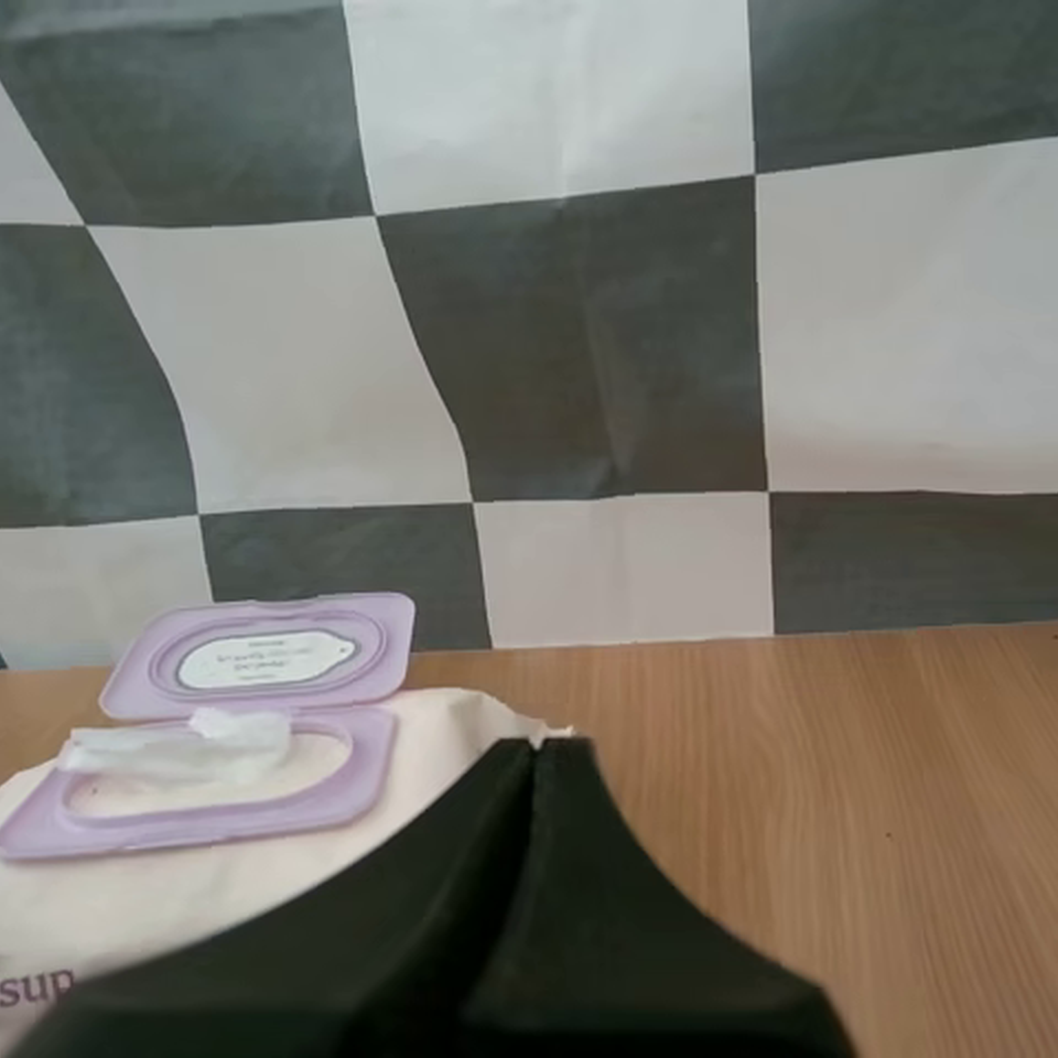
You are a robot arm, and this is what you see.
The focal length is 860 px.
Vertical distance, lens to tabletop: 24.9 cm
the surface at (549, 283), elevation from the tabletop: 20.1 cm
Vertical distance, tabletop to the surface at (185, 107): 28.3 cm
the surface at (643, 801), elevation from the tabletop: 0.0 cm
